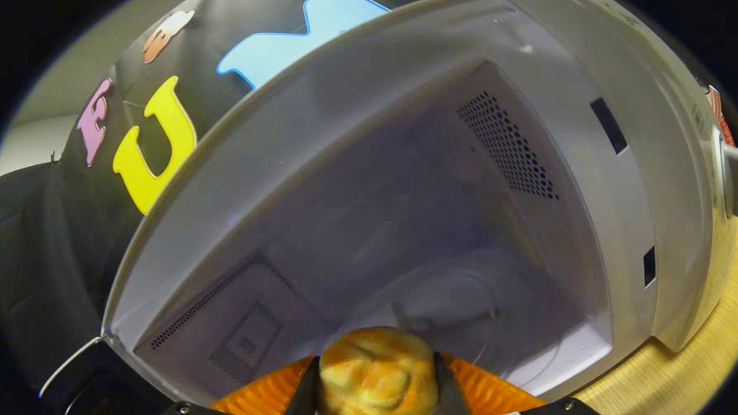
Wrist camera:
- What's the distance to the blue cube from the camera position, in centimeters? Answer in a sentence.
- I don't see the blue cube anywhere in the frame.
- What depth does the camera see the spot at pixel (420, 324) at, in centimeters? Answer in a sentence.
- Its depth is about 19.6 cm.
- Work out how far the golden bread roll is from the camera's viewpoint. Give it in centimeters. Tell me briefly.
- Looks like 8.7 cm.
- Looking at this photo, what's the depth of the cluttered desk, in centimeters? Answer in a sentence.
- I don't see a cluttered desk.
